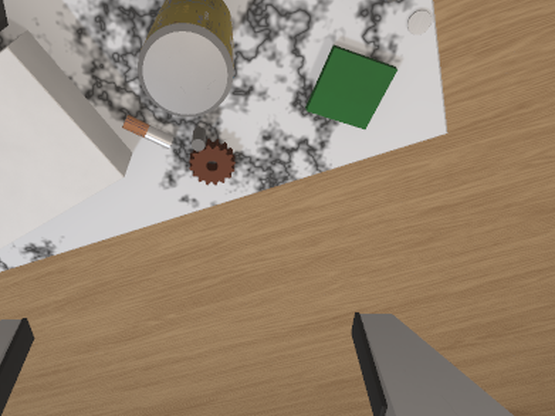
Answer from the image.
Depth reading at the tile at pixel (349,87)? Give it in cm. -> 45.7
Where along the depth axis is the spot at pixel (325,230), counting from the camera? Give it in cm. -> 139.7
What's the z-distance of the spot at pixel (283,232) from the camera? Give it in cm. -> 138.7
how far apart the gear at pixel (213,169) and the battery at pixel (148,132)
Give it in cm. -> 7.7
